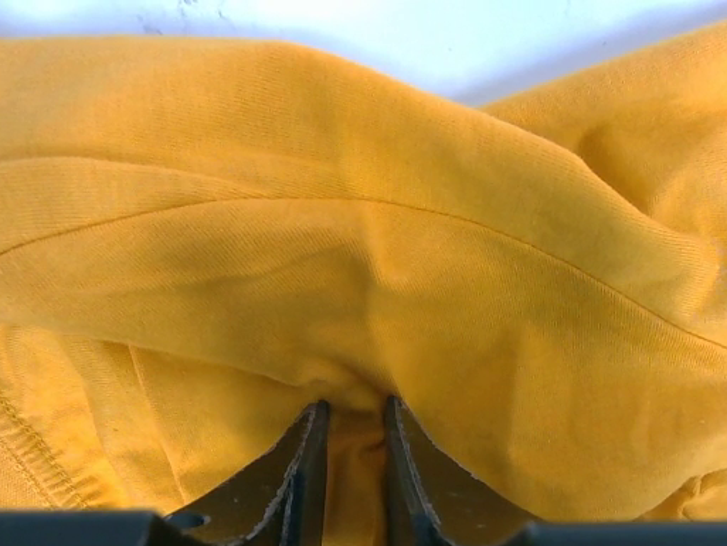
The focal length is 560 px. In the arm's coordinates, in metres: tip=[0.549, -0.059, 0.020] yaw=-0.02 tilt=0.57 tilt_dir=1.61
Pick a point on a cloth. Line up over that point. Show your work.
Cloth: at (175, 241)
Going straight down, the gripper lands at: (354, 411)
Gap right in the image ≈ -0.038 m
Gap up in the image ≈ 0.047 m
Image right, in the arm's axes = (cos(yaw), sin(yaw)) = (cos(-0.02), sin(-0.02)) = (1.000, -0.020)
Image up, in the arm's axes = (-sin(yaw), cos(yaw)) = (0.020, 1.000)
Move = gap right * image right + gap up * image up = -0.038 * (1.000, -0.020) + 0.047 * (0.020, 1.000) = (-0.037, 0.048) m
New position = tip + move = (0.549, -0.059) + (-0.037, 0.048) = (0.512, -0.011) m
Length of the move = sqrt((-0.037)^2 + 0.048^2) = 0.061 m
Lined up before the move (within 0.02 m)? 0.061 >= 0.02, so no
